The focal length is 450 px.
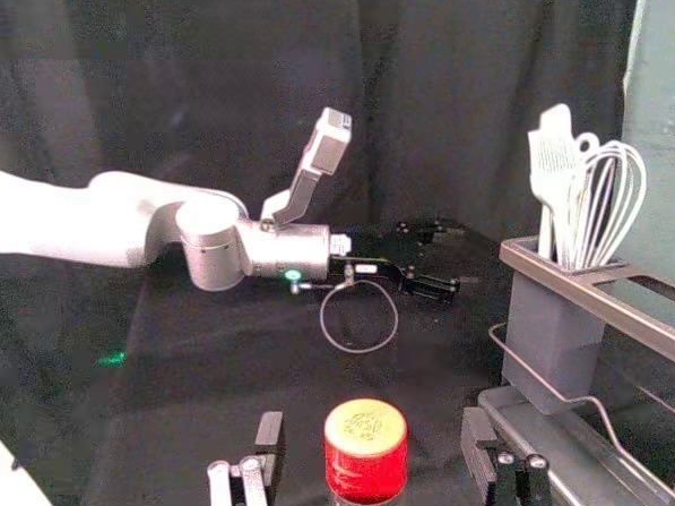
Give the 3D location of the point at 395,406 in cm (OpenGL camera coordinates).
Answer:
(5.5, -14.5, -41.6)

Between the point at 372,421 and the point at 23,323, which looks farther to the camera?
the point at 23,323

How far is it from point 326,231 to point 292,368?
15.2 cm

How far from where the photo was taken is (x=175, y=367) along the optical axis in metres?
0.481

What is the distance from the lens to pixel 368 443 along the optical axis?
141mm

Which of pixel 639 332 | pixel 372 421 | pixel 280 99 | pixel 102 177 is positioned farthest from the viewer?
pixel 280 99

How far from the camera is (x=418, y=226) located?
1.629 feet

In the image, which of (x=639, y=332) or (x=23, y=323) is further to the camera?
(x=23, y=323)

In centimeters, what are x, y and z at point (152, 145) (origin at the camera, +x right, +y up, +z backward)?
(-32.1, 18.6, -77.5)

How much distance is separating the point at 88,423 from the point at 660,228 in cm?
123.6

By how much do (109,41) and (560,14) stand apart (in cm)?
77.9

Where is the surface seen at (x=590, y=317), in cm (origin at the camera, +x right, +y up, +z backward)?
(17.6, -4.5, -30.5)

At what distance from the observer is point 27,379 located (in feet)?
2.944

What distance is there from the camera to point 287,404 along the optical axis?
1.387 ft

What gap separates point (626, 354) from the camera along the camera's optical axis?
500mm

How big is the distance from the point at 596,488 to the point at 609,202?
0.658 feet

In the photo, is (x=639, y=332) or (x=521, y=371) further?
(x=521, y=371)

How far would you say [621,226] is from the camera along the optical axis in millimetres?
292

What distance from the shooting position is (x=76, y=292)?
84.8 centimetres

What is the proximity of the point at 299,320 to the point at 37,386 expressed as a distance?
0.689m

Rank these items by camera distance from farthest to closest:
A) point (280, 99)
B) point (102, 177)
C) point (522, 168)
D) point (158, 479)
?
point (522, 168)
point (280, 99)
point (102, 177)
point (158, 479)

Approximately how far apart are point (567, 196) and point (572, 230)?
2.4cm

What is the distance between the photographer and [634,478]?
0.308 meters
